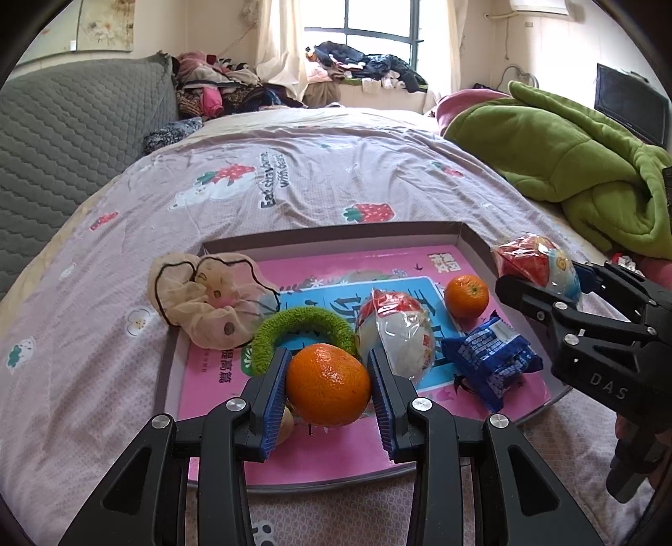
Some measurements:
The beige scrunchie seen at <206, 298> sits 17.8 cm from the camera.
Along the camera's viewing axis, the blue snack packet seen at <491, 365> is 14.5 cm out.
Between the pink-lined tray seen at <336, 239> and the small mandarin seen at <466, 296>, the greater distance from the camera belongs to the pink-lined tray.
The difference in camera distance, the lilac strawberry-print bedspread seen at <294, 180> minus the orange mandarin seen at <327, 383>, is 31.4 cm.
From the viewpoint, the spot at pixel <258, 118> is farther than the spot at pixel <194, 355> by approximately 83.9 cm.
